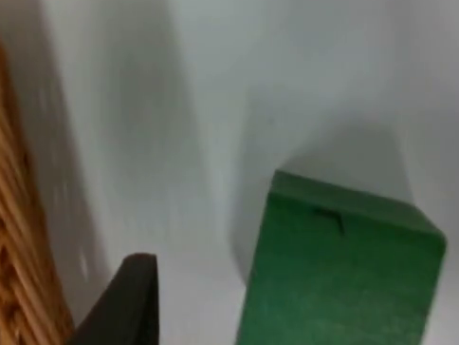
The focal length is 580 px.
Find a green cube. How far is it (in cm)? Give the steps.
Pixel: (345, 269)
Edges: (254, 259), (431, 300)
Span in pixels = √((431 − 254)² + (300 − 259)²) = 182 px
Real span ≈ 4.8 cm
Distance = focal length × real span ÷ span in pixels = 580 × 4.8 ÷ 182 = 15.3 cm
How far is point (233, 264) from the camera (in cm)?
21.8
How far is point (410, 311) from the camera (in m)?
0.157
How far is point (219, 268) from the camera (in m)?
0.219
